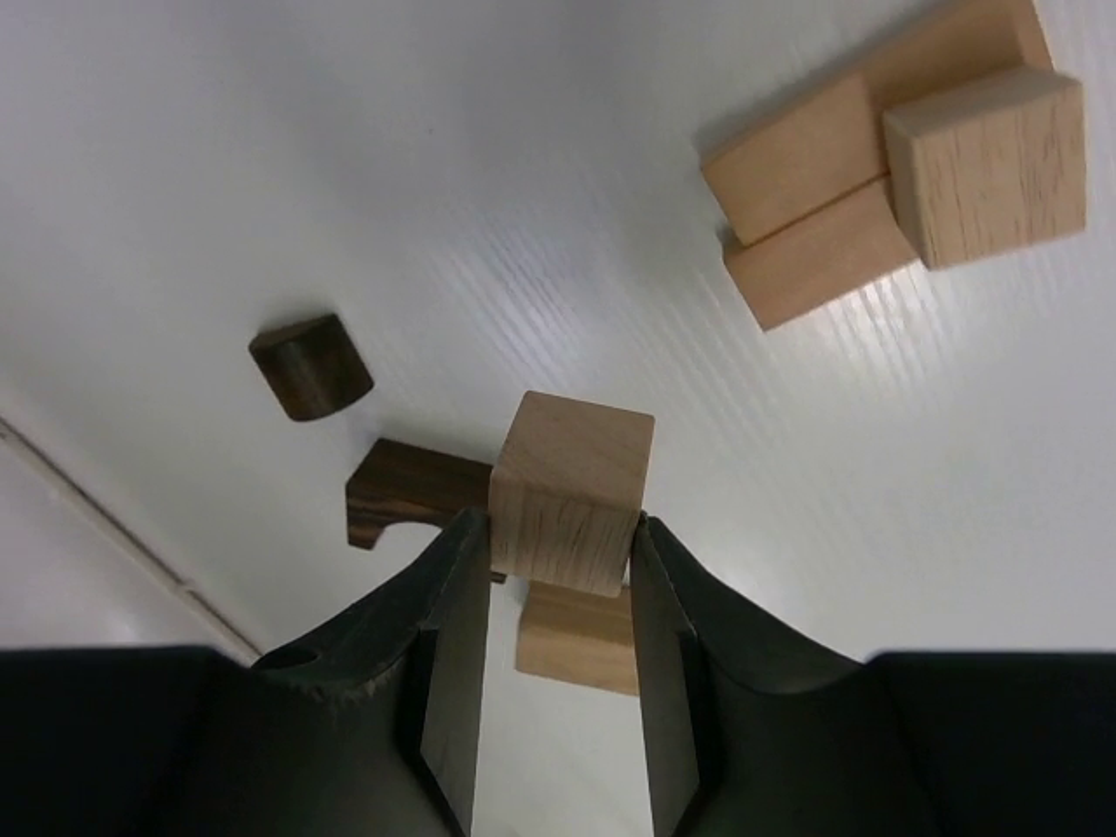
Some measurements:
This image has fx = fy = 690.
Q1. Which way should the camera turn, right or left, for the small tan cube at column 986, row 156 to leave the frame before whatever is at the centre of the current view does?
A1. left

Q2. If this photo were mirrored left to right, would the small tan cube at column 986, row 156 end up on the left half?
A2. yes

Q3. If the gripper ignored the item closer to the image's bottom edge, which of the small tan cube at column 986, row 156 or the small dark brown block at column 311, row 365 would it pick?
A3. the small tan cube

Q4. When painting this scene from back to front, would the small tan cube at column 986, row 156 be painted after the small dark brown block at column 311, row 365?
A4. yes

